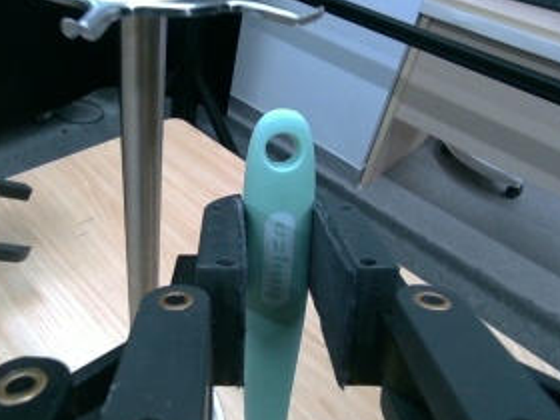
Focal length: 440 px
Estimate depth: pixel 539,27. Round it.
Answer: 119 cm
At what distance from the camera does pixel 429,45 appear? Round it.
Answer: 106 cm
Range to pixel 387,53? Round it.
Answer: 144 cm
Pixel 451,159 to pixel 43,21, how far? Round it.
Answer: 178 cm
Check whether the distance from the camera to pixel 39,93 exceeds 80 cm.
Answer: Yes
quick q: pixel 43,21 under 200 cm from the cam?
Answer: Yes
